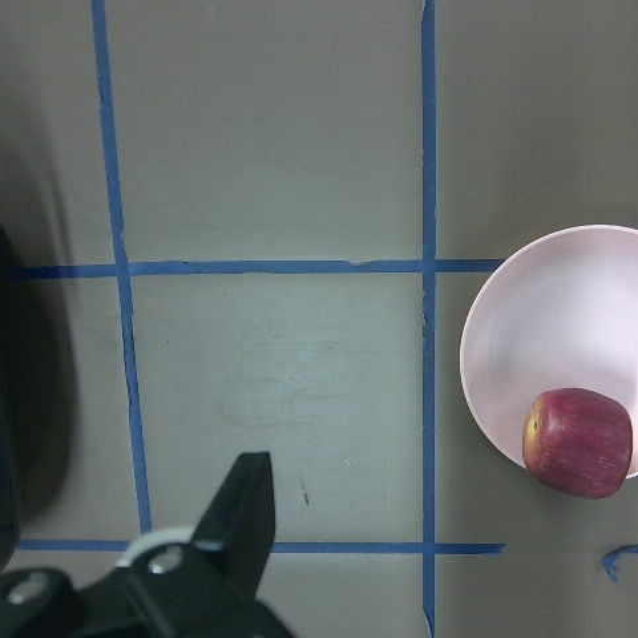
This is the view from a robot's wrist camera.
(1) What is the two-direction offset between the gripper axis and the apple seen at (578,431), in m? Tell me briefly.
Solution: Go 0.095 m right and 0.092 m down.
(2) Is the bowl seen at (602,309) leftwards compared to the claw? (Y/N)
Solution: N.
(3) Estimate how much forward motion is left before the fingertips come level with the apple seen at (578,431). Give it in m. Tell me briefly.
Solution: Looks like 0.250 m.
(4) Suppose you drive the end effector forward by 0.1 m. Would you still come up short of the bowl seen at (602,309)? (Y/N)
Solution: Y.
